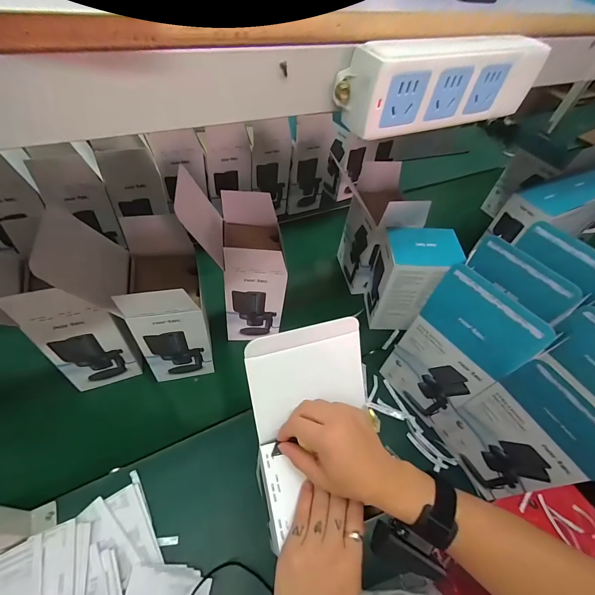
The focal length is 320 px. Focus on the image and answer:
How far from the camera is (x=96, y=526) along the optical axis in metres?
0.48

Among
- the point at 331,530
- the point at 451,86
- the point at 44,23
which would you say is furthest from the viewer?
the point at 331,530

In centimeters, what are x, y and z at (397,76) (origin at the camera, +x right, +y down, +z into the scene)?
(6.3, -14.0, 20.2)

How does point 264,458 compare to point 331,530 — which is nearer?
point 331,530

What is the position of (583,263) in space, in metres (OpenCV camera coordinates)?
(0.446, -0.053, 0.500)

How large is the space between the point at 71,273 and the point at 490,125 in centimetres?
186.1

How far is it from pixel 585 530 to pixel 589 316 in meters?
0.76

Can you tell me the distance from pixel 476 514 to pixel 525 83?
1.322 feet

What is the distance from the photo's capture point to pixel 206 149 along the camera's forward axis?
2.524 feet

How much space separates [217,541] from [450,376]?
0.46m

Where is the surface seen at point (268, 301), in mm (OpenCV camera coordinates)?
(-57, 8, 643)

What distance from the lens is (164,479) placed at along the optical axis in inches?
21.10

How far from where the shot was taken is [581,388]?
0.49 meters

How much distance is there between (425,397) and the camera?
62.5cm

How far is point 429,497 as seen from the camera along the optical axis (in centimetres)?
31.5

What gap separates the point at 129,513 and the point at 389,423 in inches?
19.30

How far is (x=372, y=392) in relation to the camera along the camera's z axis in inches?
27.07

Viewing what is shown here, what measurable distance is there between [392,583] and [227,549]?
25.3 centimetres

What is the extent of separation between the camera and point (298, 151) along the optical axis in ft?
2.86

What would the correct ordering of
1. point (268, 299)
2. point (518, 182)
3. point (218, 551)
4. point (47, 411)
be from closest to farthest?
point (218, 551) → point (268, 299) → point (47, 411) → point (518, 182)

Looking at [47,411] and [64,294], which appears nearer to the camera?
[64,294]

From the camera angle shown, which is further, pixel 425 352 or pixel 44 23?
pixel 425 352

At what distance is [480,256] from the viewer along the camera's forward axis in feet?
1.66
